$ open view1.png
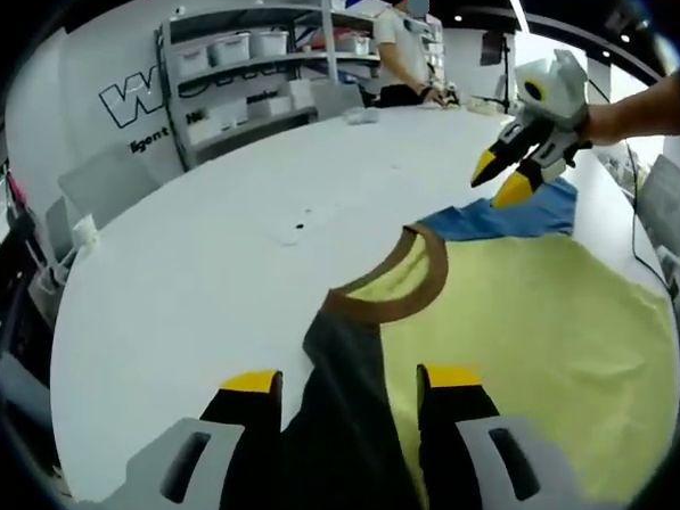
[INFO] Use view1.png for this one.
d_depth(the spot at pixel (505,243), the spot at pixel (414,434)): 11cm.
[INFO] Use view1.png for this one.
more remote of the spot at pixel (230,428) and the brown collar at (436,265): The brown collar at (436,265).
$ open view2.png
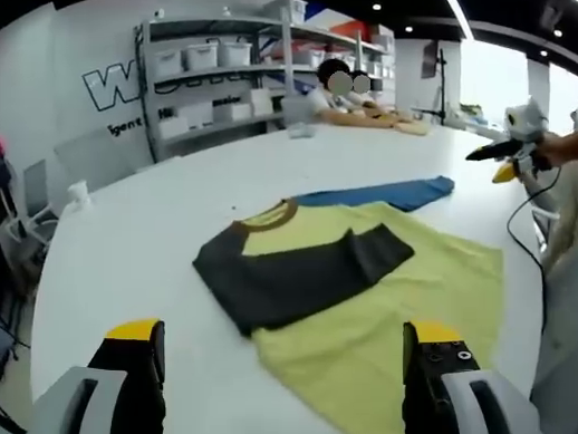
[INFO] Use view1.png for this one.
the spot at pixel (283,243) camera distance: 27cm.
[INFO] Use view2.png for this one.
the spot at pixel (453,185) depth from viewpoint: 51cm.
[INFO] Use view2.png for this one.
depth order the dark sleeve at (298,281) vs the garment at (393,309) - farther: The dark sleeve.
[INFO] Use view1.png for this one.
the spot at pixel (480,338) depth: 15cm.
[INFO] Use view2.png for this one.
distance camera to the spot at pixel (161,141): 172cm.
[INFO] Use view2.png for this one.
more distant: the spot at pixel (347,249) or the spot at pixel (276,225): The spot at pixel (276,225).
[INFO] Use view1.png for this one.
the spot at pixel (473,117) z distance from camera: 95cm.
